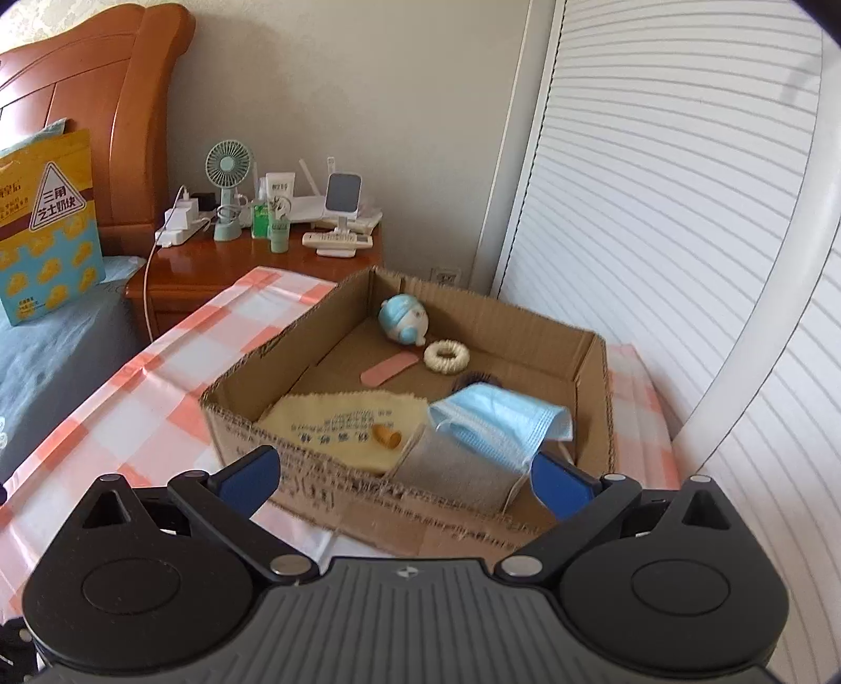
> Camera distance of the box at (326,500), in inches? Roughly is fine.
Roughly 9 inches from the viewpoint.
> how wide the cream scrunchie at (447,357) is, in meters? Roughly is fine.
0.05 meters wide.
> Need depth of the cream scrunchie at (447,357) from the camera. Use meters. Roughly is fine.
Around 0.39 meters.
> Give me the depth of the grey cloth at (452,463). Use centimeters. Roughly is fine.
I'd estimate 26 centimeters.
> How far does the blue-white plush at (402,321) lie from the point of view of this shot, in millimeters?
Estimated at 375 millimeters.
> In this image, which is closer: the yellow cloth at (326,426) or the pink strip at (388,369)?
The yellow cloth is nearer.
